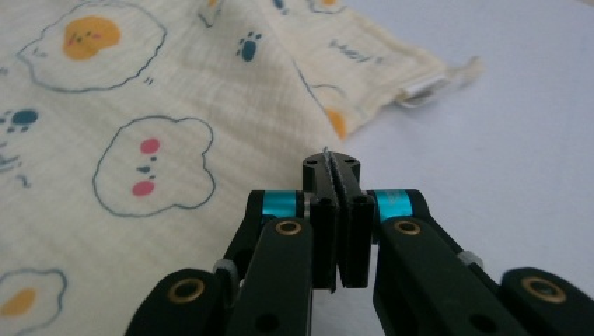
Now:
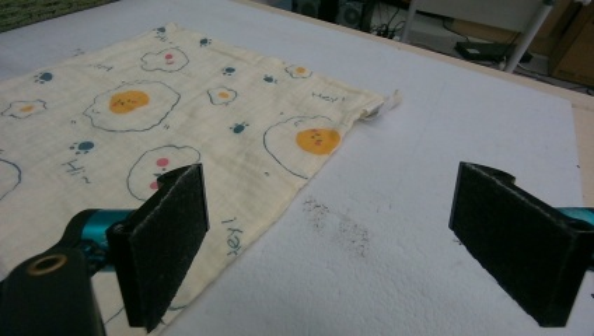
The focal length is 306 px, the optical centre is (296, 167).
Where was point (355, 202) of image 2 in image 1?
hidden
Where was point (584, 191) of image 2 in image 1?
out of view
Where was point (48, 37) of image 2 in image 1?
out of view
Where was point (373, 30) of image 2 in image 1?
out of view
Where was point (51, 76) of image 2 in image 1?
out of view
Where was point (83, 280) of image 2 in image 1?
on the gripper
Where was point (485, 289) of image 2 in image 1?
out of view
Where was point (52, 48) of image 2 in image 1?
out of view
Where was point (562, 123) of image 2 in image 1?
out of view
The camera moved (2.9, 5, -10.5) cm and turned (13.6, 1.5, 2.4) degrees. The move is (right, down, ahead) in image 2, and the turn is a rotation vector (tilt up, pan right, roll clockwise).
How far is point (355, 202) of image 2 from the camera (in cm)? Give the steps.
Match in image 1: hidden, so can't triangulate
Estimated depth ≈ 20.7 cm
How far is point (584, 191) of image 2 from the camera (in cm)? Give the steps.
Match in image 1: out of view, so can't triangulate
Estimated depth ≈ 22.9 cm
